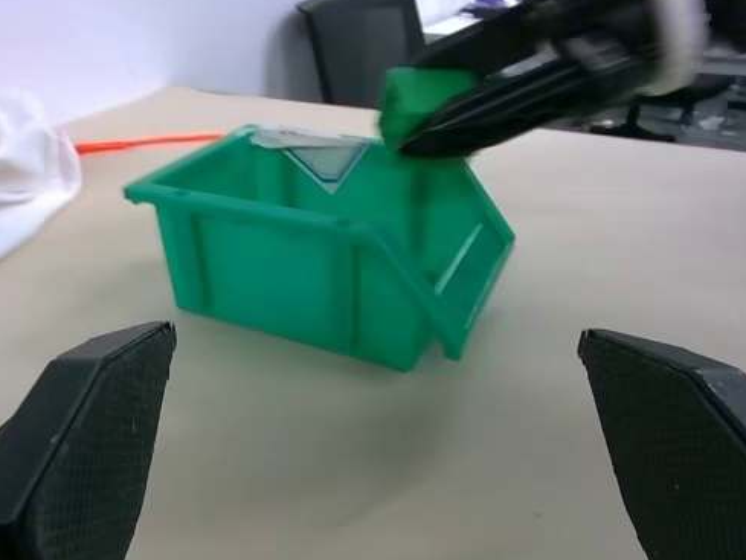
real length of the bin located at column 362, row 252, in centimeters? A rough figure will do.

close to 19 centimeters

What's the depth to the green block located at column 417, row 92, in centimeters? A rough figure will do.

Looks like 26 centimeters.

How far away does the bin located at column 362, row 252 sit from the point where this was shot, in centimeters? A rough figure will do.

Somewhere near 26 centimeters.

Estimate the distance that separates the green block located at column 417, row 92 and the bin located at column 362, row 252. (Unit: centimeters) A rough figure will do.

approx 7 centimeters

